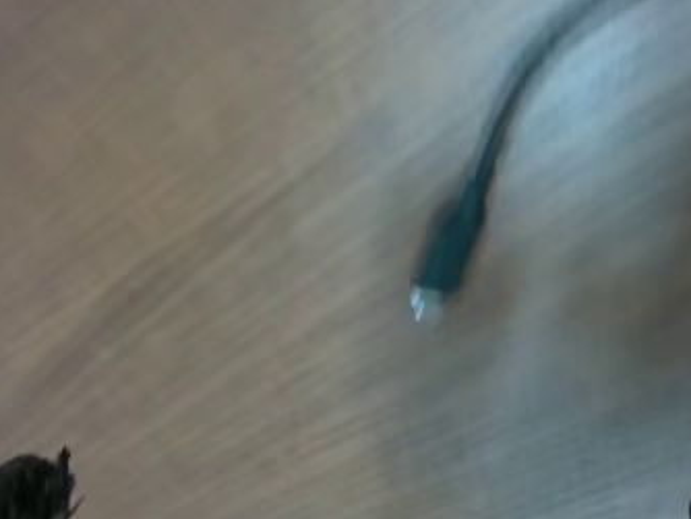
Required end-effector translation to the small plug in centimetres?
Right 1.9 centimeters; up 0.4 centimeters; forward 9.2 centimeters
